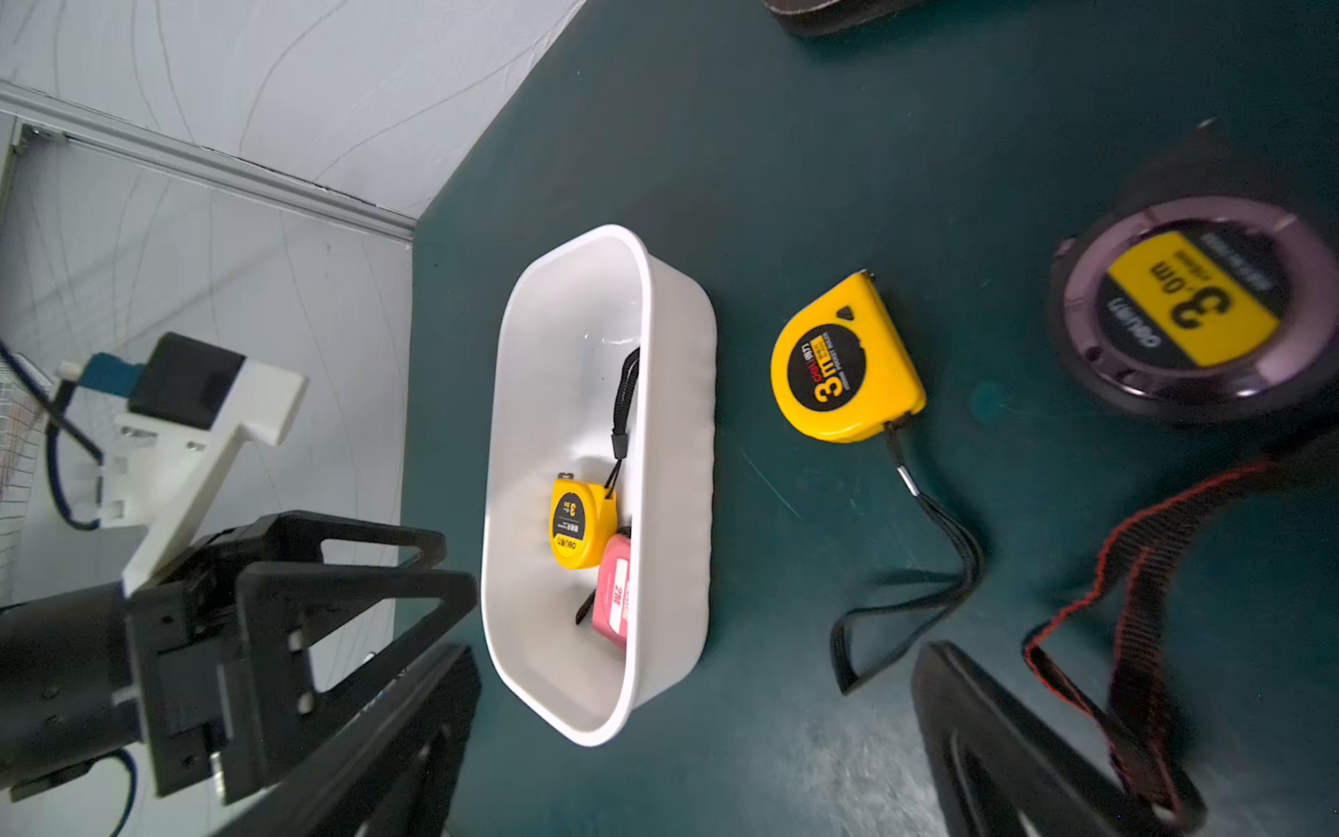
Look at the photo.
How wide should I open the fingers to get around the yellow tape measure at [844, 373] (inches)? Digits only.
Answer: 2.2
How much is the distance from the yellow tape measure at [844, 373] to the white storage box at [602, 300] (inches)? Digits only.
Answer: 8.2
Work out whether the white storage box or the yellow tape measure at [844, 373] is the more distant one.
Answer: white storage box
